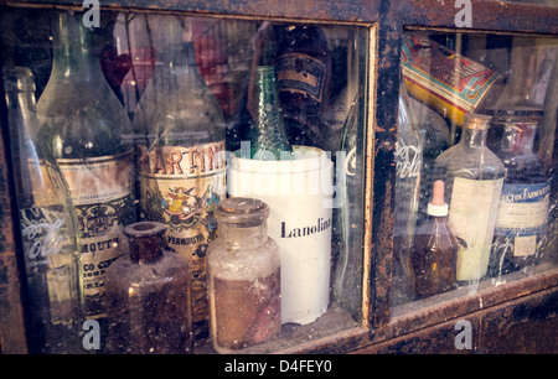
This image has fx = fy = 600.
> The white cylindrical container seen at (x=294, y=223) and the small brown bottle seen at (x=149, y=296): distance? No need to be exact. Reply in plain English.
Straight line: 15cm.
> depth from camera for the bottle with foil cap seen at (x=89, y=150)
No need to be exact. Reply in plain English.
About 53cm from the camera.
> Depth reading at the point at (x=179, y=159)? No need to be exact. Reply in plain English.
It's 54cm away.
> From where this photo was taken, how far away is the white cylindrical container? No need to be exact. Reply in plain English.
About 55cm.
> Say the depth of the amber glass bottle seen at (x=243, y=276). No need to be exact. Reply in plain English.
Estimated at 51cm.
